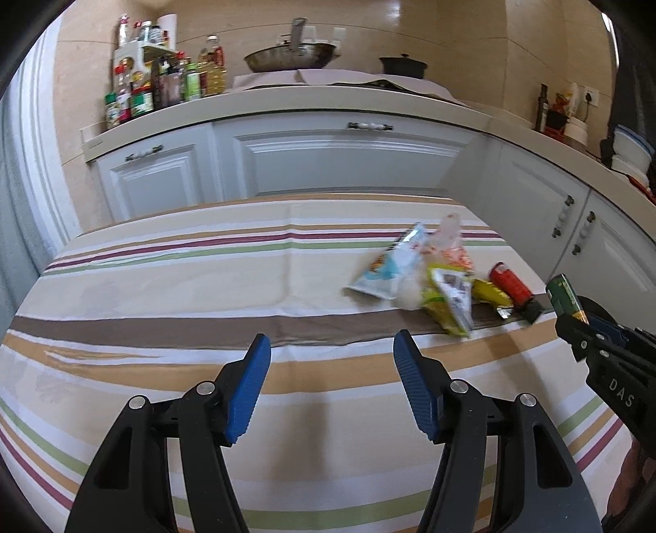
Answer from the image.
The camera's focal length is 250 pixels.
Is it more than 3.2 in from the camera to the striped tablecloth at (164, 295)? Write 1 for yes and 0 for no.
1
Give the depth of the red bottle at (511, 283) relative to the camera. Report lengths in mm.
197
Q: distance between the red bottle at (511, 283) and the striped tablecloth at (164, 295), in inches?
13
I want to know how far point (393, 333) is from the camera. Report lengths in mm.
179
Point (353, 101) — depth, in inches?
20
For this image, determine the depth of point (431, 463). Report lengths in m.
0.11
